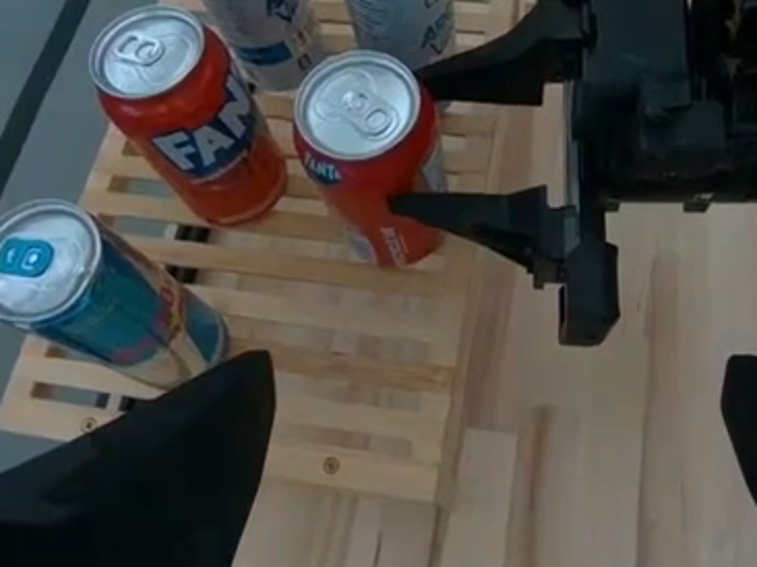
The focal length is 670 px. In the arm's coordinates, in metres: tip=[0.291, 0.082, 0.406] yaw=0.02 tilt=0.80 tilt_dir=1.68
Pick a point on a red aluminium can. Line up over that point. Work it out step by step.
Red aluminium can: at (172, 92)
Spot straight below the gripper: (528, 549)
Offset right in the image ~ -0.148 m
Offset up in the image ~ 0.174 m
Image right, in the arm's axes = (cos(yaw), sin(yaw)) = (cos(0.02), sin(0.02)) = (1.000, 0.020)
Image up, in the arm's axes = (-sin(yaw), cos(yaw)) = (-0.020, 1.000)
Move = offset right * image right + offset up * image up = -0.148 * (1.000, 0.020) + 0.174 * (-0.020, 1.000) = (-0.151, 0.171) m
Goal = tip + move = (0.291, 0.082) + (-0.151, 0.171) = (0.140, 0.253) m
Length of the move = sqrt((-0.151)**2 + 0.171**2) = 0.228 m
Lined up before the move (within 0.02 m)? 0.228 >= 0.02, so no
